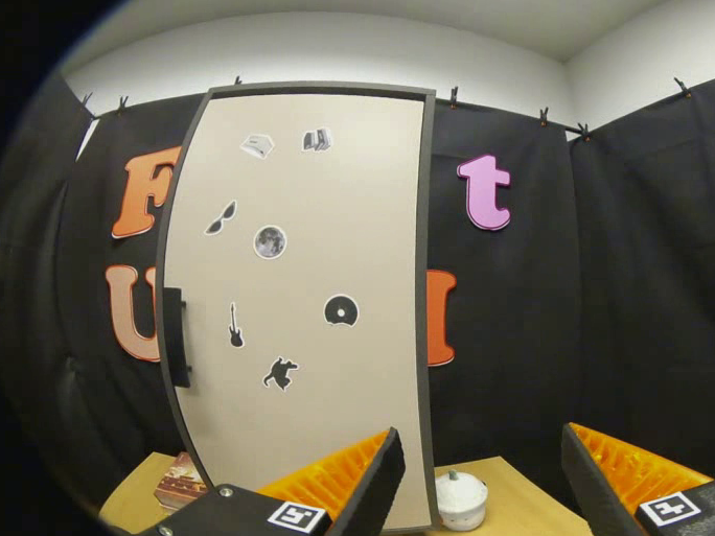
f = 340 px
Input: Estimate how far from the lens the spot at (482, 436) is.
Output: It's roughly 92.8 centimeters from the lens.
Input: Please identify which of the spot at (600, 147) and the spot at (545, 37) is nearest the camera.
Output: Going with the spot at (600, 147).
Input: Could you tell me how far apart the spot at (477, 37) and the spot at (545, 37) really are?
Output: ~49.8 centimeters
Input: The spot at (423, 383) is less than 62 centimeters from camera, true?
Output: Yes
Input: Say whether the spot at (660, 399) sits closer to the lens than the spot at (382, 88) does.
Output: No
Input: What is the true 3D distance from the spot at (600, 147) to the spot at (382, 88)?
Output: Straight line: 103.4 centimeters.
